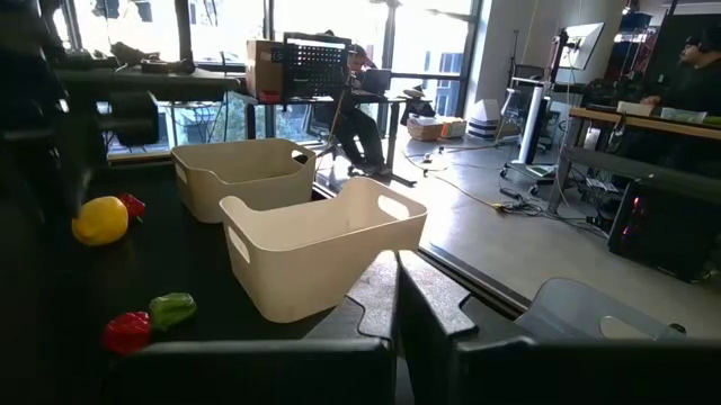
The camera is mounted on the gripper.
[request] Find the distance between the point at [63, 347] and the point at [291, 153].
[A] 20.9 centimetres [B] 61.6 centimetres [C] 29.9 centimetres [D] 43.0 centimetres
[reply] D
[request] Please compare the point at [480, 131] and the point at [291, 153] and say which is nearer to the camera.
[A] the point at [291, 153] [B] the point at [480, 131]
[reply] A
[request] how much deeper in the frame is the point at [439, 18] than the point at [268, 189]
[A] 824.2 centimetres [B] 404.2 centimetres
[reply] B
